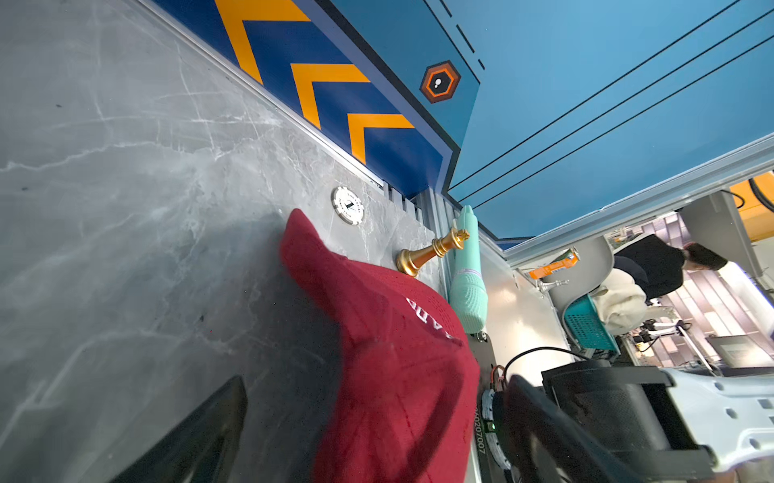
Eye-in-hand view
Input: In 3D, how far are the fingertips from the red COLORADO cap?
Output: 0.018m.
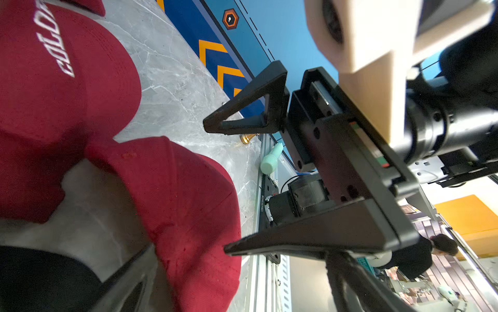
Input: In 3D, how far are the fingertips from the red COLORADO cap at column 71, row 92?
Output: 0.177m.
